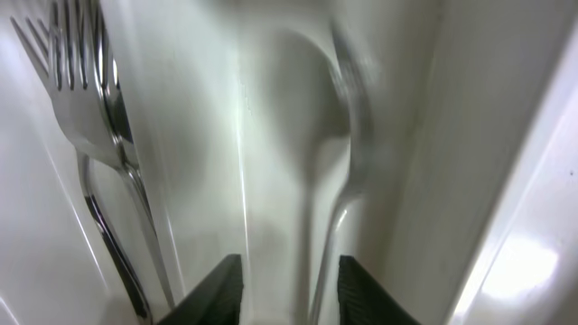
**Question:** What left-right shift would put the TCP in line with the blurred metal spoon near 361,154? Round it.
**Answer:** 3 cm right

**Question:** In the eye-in-hand camera, how far vertically is the blurred metal spoon near 361,154 from the gripper's approach line? Round it.
**Answer:** 2 cm up

**Question:** Along the approach direction, how far is the blurred metal spoon near 361,154 past the fingertips? Round it.
**Answer:** 5 cm

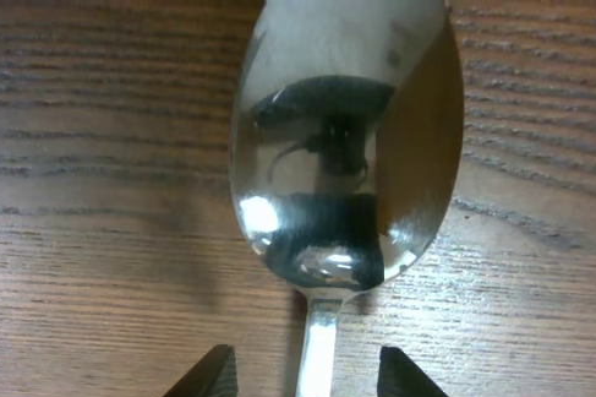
**Question:** In the eye-in-hand camera, how far vertically is the metal spoon near 342,146 from the gripper's approach line? Round it.
**Answer:** 5 cm up

